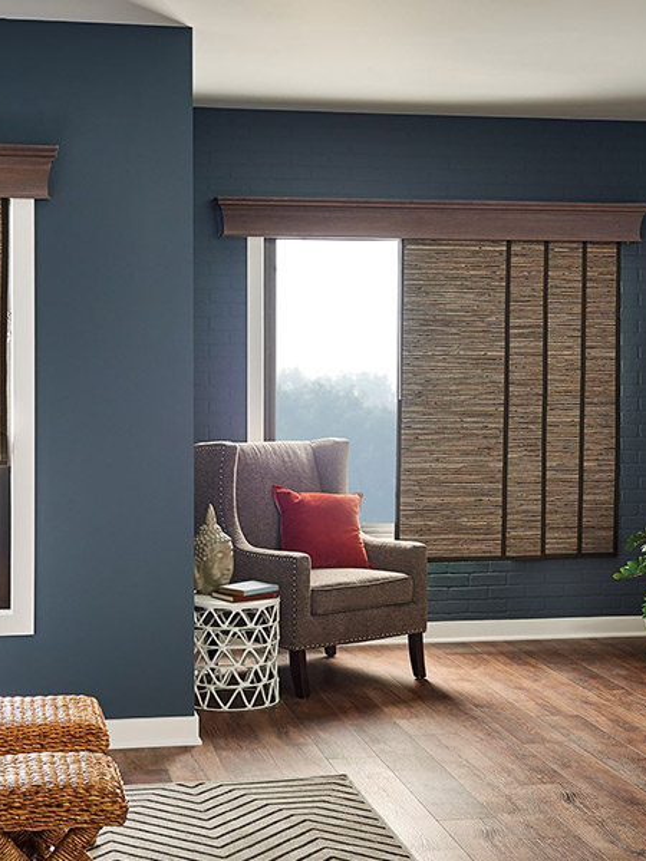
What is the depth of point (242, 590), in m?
5.258
